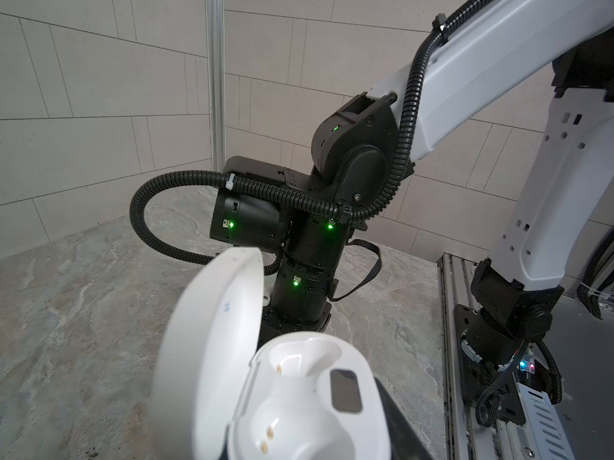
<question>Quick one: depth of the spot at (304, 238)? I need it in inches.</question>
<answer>8.6 inches.</answer>
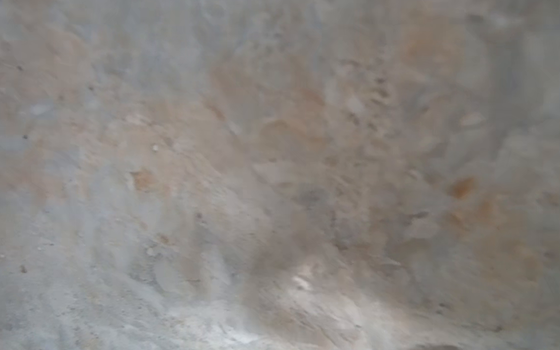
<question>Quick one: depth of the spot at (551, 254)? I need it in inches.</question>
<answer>2.6 inches.</answer>
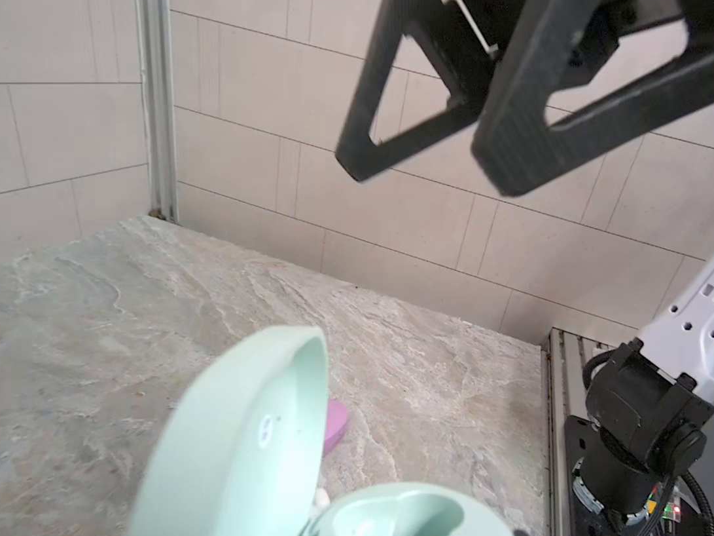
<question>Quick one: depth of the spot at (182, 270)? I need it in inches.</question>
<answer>26.5 inches.</answer>
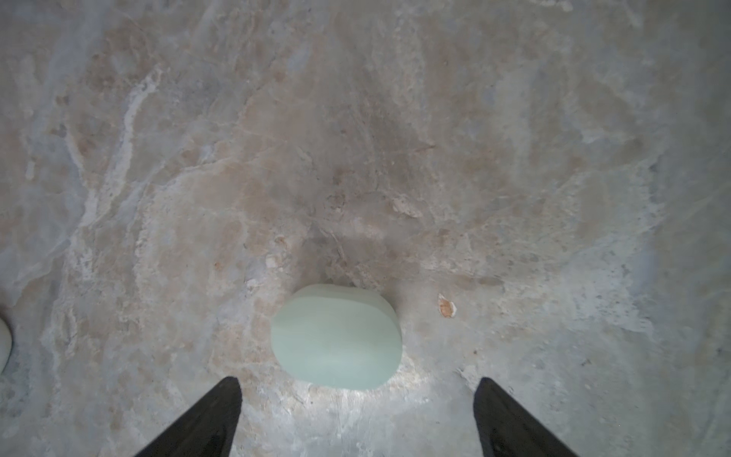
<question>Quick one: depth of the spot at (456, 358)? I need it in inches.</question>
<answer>5.3 inches.</answer>
